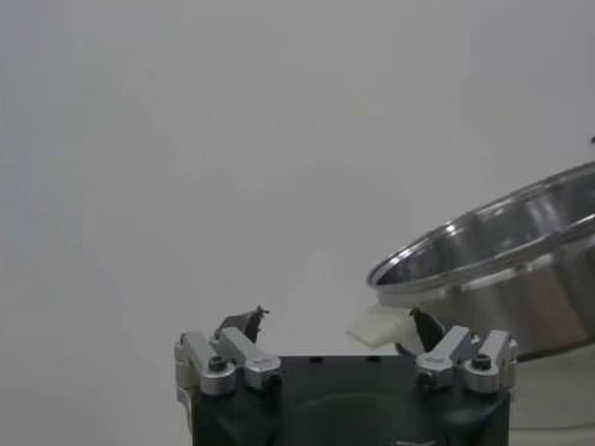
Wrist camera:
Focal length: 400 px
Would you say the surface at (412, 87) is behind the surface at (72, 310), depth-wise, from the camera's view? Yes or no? yes
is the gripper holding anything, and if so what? nothing that i can see clearly
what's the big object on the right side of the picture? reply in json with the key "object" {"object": "metal pot"}
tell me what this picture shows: a gripper at the bottom of the view near a shiny metal pot with a pale piece sticking out of its side, against a plain light grey background.
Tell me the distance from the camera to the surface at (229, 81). Roughly 68.3 centimeters.
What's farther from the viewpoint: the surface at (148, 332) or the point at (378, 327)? That's the surface at (148, 332).
